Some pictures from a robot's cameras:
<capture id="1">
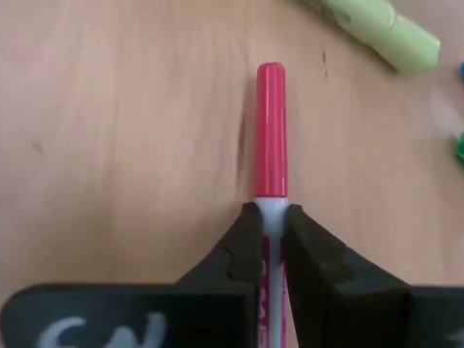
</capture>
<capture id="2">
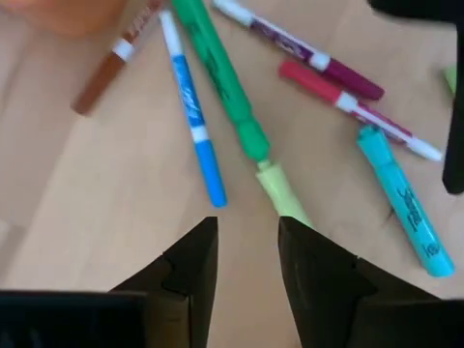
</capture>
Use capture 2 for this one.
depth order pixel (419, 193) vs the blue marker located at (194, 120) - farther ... pixel (419, 193)
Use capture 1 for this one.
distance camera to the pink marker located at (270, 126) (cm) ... 10.5
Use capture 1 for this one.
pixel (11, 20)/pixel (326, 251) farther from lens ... pixel (11, 20)
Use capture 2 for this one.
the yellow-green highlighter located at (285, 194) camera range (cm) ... 21.1
